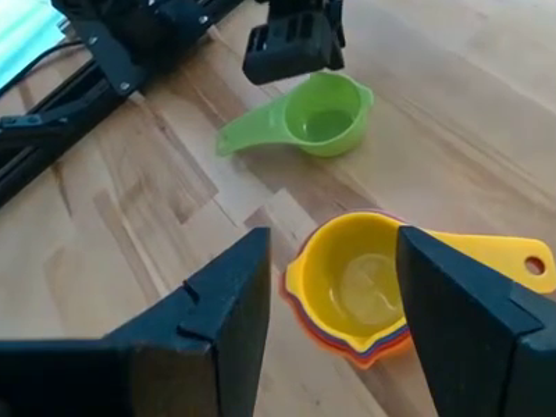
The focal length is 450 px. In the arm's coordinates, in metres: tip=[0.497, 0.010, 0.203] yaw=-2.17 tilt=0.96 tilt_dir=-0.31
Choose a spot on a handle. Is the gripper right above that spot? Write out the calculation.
Handle: at (255, 129)
Where the gripper would land: (444, 363)
Offset right in the image ≈ -0.117 m
Offset up in the image ≈ 0.177 m
Image right, in the arm's axes = (cos(yaw), sin(yaw)) = (cos(-2.17), sin(-2.17)) = (-0.564, -0.826)
Image up, in the arm's axes = (-sin(yaw), cos(yaw)) = (0.826, -0.564)
Move = offset right × image right + offset up × image up = -0.117 × (-0.564, -0.826) + 0.177 × (0.826, -0.564) = (0.212, -0.003) m
Target = tip + move = (0.497, 0.010) + (0.212, -0.003) = (0.709, 0.007) m
Distance to move = √(0.212² + (-0.003)²) = 0.212 m
Lined up (within 0.02 m)? 0.212 ≥ 0.02, so no
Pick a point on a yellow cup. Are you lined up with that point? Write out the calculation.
Yellow cup: at (338, 284)
Where the gripper would land: (444, 363)
Offset right in the image ≈ -0.053 m
Offset up in the image ≈ 0.044 m
Image right, in the arm's axes = (cos(yaw), sin(yaw)) = (cos(-2.17), sin(-2.17)) = (-0.564, -0.826)
Image up, in the arm's axes = (-sin(yaw), cos(yaw)) = (0.826, -0.564)
Move = offset right × image right + offset up × image up = -0.053 × (-0.564, -0.826) + 0.044 × (0.826, -0.564) = (0.066, 0.019) m
Target = tip + move = (0.497, 0.010) + (0.066, 0.019) = (0.563, 0.029) m
Distance to move = √(0.066² + 0.019²) = 0.069 m
Lined up (within 0.02 m)? 0.069 ≥ 0.02, so no
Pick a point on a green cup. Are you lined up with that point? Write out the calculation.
Green cup: at (313, 118)
Where the gripper would land: (444, 363)
Offset right in the image ≈ -0.075 m
Offset up in the image ≈ 0.193 m
Image right, in the arm's axes = (cos(yaw), sin(yaw)) = (cos(-2.17), sin(-2.17)) = (-0.564, -0.826)
Image up, in the arm's axes = (-sin(yaw), cos(yaw)) = (0.826, -0.564)
Move = offset right × image right + offset up × image up = -0.075 × (-0.564, -0.826) + 0.193 × (0.826, -0.564) = (0.202, -0.047) m
Target = tip + move = (0.497, 0.010) + (0.202, -0.047) = (0.699, -0.037) m
Distance to move = √(0.202² + (-0.047)²) = 0.207 m
Lined up (within 0.02 m)? 0.207 ≥ 0.02, so no
